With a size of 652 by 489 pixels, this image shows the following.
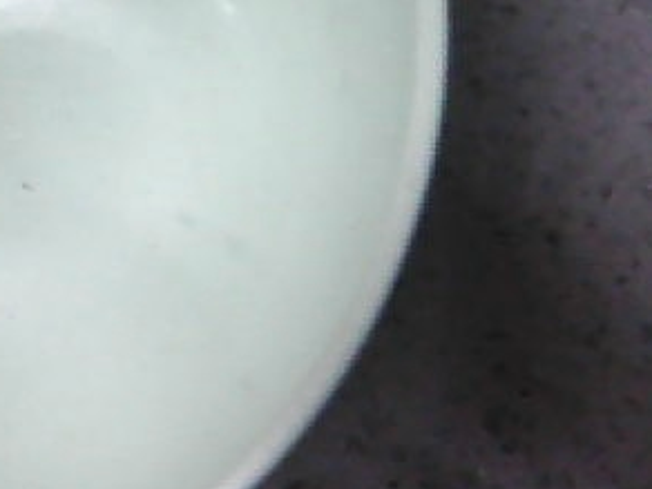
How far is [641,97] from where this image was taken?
17.1cm

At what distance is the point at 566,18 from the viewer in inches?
6.91

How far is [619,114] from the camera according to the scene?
0.560 feet

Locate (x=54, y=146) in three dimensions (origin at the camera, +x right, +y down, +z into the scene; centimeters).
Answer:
(-4.3, -1.6, 17.3)

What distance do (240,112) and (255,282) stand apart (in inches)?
1.03

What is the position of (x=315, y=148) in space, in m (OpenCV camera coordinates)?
(-0.001, -0.013, 0.147)

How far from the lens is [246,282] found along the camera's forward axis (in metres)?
0.16

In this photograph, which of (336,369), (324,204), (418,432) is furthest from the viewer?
(418,432)

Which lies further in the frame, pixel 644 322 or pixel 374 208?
pixel 644 322

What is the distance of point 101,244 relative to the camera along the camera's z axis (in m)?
0.17

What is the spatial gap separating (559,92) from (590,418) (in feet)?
0.16

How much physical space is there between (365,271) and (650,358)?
0.07 m

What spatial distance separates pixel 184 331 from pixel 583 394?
59mm

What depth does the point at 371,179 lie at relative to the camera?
0.394ft

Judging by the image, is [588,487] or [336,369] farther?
[588,487]

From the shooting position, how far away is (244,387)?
0.14 m

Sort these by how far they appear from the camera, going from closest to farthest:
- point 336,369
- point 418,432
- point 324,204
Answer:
point 336,369
point 324,204
point 418,432

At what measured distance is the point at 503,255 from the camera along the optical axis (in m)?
0.17

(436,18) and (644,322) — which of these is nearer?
(436,18)

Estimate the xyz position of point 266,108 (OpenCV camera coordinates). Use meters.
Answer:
(-0.009, -0.019, 0.159)

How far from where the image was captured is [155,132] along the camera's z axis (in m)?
0.17

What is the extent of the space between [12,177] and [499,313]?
0.08 meters

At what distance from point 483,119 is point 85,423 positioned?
0.08 m
